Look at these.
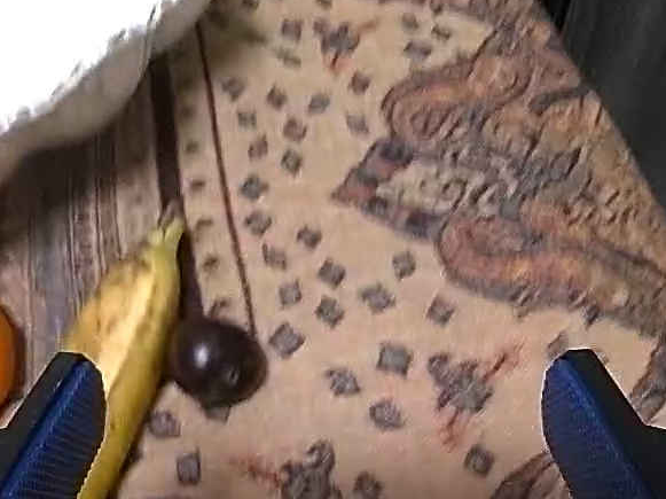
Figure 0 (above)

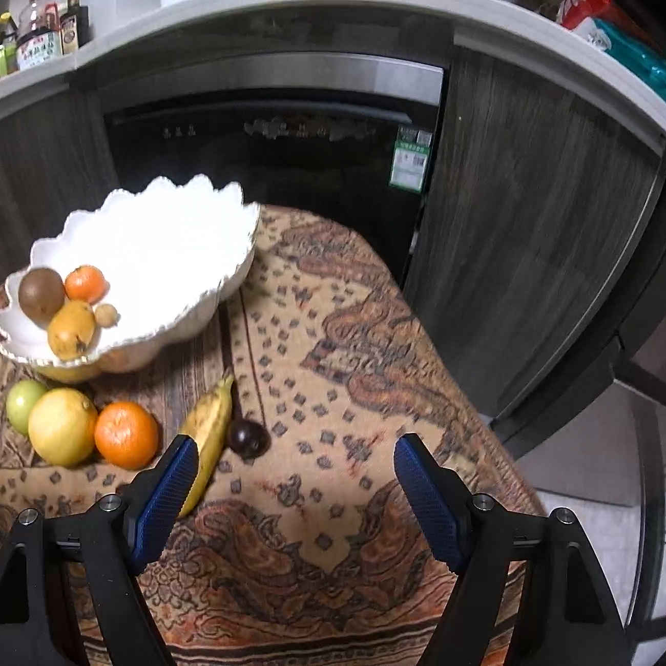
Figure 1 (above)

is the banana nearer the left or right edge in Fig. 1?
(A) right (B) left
(B)
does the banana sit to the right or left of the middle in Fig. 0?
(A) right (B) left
(B)
